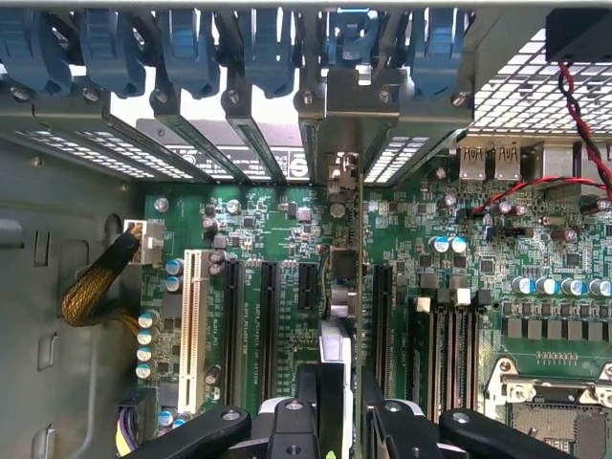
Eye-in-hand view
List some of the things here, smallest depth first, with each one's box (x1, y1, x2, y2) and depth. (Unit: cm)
- blue plastic latch: [406, 9, 465, 98]; 8.6 cm
- blue plastic latch: [239, 9, 295, 98]; 8.8 cm
- blue plastic latch: [158, 10, 220, 99]; 9.0 cm
- blue plastic latch: [80, 10, 145, 98]; 9.1 cm
- blue plastic latch: [0, 9, 72, 96]; 9.2 cm
- blue plastic latch: [327, 9, 380, 68]; 9.3 cm
- red and black wire: [472, 62, 612, 215]; 9.5 cm
- silver capacitor: [588, 279, 612, 297]; 19.7 cm
- silver capacitor: [551, 228, 578, 243]; 19.7 cm
- silver capacitor: [489, 201, 513, 216]; 19.7 cm
- silver capacitor: [560, 278, 584, 296]; 19.8 cm
- white PCI slot: [178, 250, 209, 414]; 20.0 cm
- black PCIe slot: [373, 265, 393, 396]; 20.3 cm
- silver capacitor: [436, 193, 457, 209]; 20.3 cm
- black PCIe slot: [298, 263, 318, 310]; 20.4 cm
- green motherboard: [142, 175, 612, 458]; 20.5 cm
- silver capacitor: [138, 310, 160, 329]; 20.7 cm
- black PCIe slot: [258, 261, 280, 403]; 20.9 cm
- black PCIe slot: [222, 260, 244, 405]; 21.0 cm
- silver capacitor: [202, 217, 219, 232]; 21.0 cm

